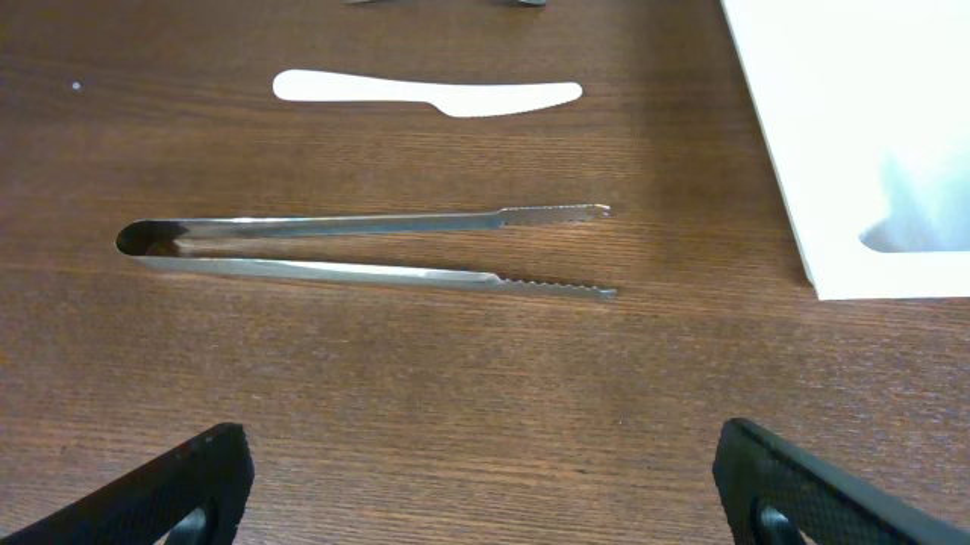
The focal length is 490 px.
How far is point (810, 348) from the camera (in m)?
0.190
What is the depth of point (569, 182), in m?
0.236
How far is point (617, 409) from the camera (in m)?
0.187
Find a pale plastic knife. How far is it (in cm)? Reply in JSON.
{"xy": [305, 85], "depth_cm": 28.6}
